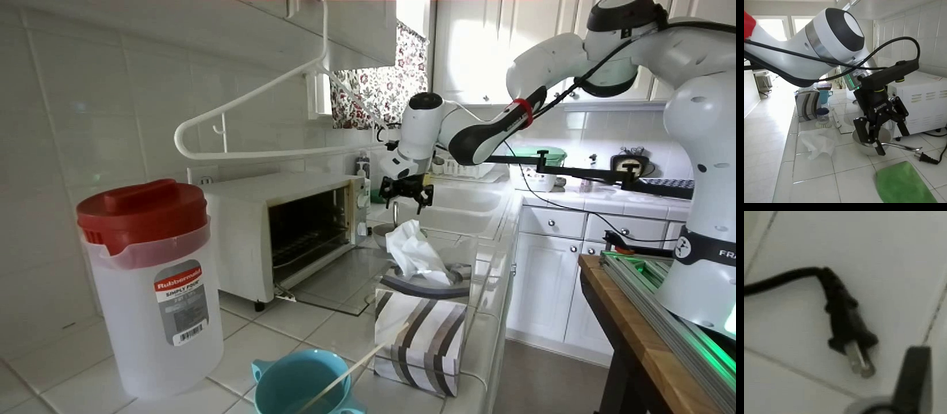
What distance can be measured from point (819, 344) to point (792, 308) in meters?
0.027

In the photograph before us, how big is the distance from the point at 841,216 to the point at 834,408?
0.349 ft

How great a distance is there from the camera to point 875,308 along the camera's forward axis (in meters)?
0.279

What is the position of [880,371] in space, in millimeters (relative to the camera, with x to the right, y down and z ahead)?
(18, 31, 272)

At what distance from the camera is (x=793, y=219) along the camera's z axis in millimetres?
309

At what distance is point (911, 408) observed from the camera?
0.122m

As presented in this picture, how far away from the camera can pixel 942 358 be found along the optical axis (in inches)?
10.22

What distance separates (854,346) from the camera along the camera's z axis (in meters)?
0.260

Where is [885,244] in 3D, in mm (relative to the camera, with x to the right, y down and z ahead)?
(22, -37, 284)

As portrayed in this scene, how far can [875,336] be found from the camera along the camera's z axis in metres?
0.277

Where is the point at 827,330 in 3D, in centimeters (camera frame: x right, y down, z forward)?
(-0.9, 1.0, 28.7)

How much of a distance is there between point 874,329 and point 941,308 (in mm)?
38

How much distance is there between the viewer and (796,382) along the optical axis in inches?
11.35

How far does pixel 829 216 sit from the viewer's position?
0.300 meters

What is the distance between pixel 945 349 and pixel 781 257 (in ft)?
0.359

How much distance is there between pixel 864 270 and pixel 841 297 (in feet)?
0.076

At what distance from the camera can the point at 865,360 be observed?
0.260m

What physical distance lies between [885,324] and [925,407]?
0.146 metres
